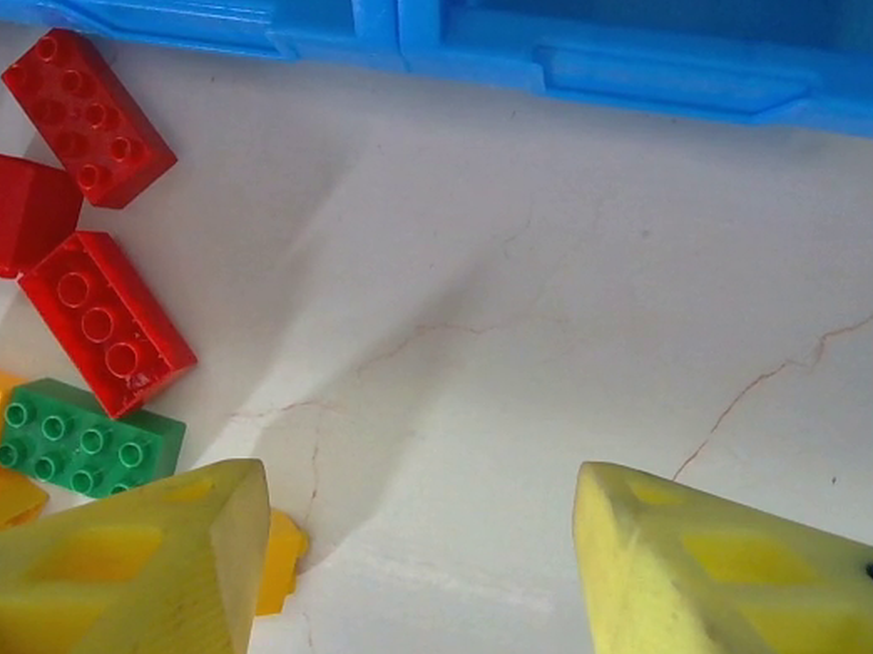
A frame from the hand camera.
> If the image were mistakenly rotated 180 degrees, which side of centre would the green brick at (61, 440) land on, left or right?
Right
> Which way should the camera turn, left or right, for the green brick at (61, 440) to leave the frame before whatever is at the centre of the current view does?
Right
